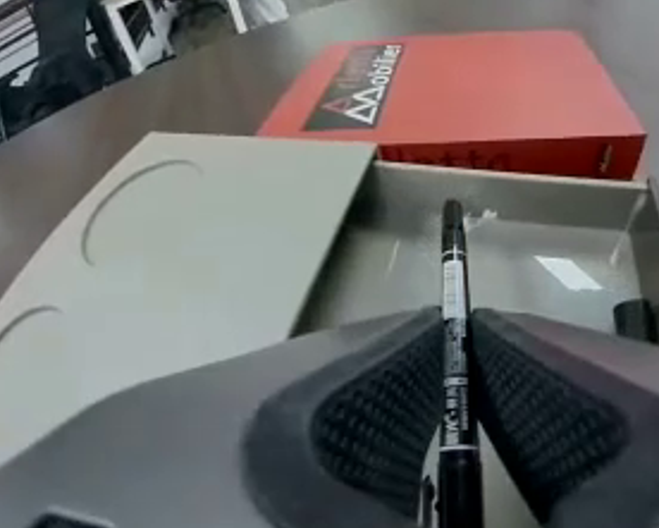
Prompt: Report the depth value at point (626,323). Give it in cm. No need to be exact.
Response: Around 12 centimeters.

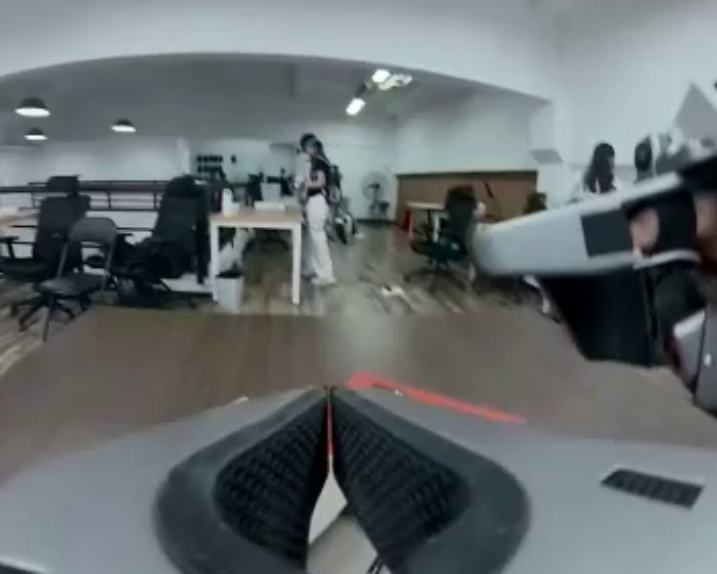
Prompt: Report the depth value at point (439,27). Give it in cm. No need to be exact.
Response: Around 217 centimeters.

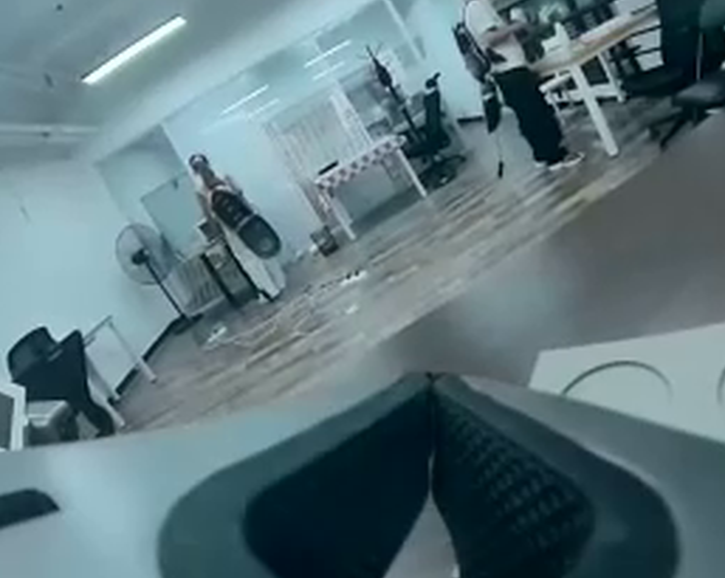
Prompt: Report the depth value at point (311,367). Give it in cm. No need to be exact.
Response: Around 254 centimeters.

